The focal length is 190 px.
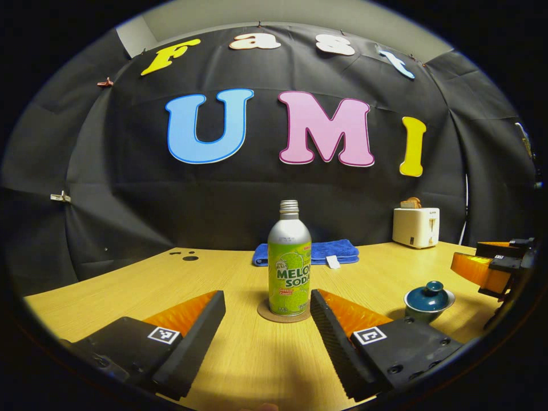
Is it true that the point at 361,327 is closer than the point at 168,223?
Yes

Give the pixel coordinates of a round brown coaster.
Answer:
(269, 314)

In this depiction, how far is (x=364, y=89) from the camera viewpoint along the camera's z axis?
575 mm

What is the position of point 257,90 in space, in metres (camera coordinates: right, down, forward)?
(-0.060, -0.498, 0.565)

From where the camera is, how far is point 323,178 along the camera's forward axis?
0.636m

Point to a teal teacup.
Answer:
[428, 302]

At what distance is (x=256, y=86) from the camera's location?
0.561 metres

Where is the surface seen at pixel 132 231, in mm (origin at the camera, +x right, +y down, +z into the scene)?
(-580, 119, 580)

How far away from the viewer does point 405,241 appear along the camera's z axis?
0.605m

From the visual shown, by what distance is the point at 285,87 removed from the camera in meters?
0.565

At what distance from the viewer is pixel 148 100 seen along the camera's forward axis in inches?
21.27

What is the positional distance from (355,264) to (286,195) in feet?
1.151

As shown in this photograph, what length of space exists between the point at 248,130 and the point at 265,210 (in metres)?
0.331

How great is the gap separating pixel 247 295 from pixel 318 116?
0.676 metres

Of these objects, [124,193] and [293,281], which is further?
[124,193]

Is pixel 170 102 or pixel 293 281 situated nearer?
pixel 293 281

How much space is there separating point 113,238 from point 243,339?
0.701 m

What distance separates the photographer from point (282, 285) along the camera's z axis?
24.0cm

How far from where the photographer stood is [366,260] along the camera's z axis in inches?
20.28
